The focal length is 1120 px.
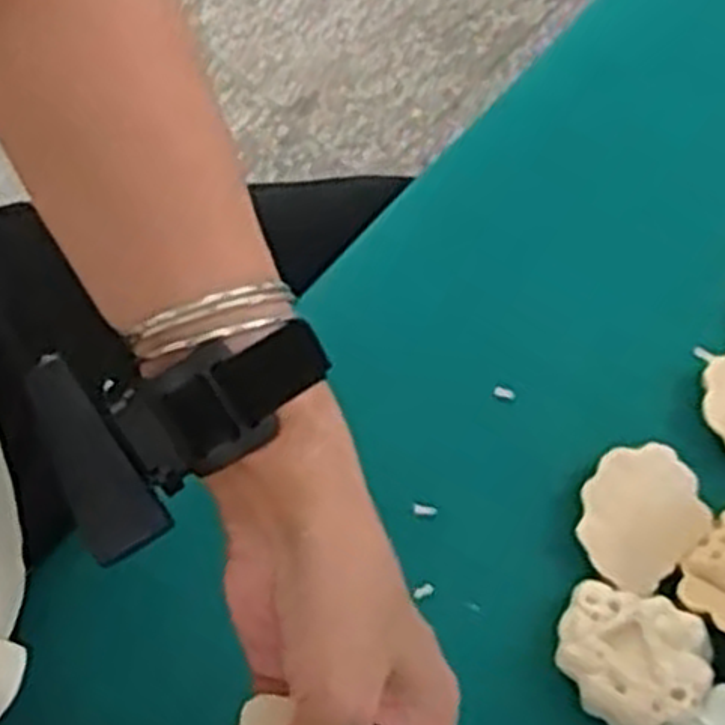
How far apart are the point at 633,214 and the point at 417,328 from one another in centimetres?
12.9

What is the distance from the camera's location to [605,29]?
63.2 cm

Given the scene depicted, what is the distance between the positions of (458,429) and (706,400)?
0.373 ft

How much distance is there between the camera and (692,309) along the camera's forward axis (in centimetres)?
55.5

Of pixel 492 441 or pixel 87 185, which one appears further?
pixel 492 441

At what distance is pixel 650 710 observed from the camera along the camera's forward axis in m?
0.459

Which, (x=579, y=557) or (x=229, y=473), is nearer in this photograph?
(x=229, y=473)

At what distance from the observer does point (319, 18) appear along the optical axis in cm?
146.9

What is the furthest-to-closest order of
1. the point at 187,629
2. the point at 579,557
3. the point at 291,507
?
the point at 579,557
the point at 187,629
the point at 291,507

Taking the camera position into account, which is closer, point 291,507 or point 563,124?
point 291,507

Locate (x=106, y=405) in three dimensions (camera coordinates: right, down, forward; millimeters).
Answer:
(-85, 14, 362)

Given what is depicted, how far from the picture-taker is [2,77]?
343mm

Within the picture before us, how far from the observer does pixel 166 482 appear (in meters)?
0.371

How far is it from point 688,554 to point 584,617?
5.8 centimetres

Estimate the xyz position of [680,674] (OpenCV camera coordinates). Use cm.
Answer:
(13.1, 13.0, 46.7)

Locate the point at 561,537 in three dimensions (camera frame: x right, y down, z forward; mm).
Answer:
(88, 79, 502)

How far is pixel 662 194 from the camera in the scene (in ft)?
1.926

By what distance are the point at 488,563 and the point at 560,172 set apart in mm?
211

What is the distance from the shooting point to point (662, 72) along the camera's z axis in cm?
61.8

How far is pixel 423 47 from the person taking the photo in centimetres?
146.5

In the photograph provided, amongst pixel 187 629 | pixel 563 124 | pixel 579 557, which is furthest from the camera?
pixel 563 124

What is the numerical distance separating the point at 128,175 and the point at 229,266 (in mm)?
41

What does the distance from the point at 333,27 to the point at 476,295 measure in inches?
39.17
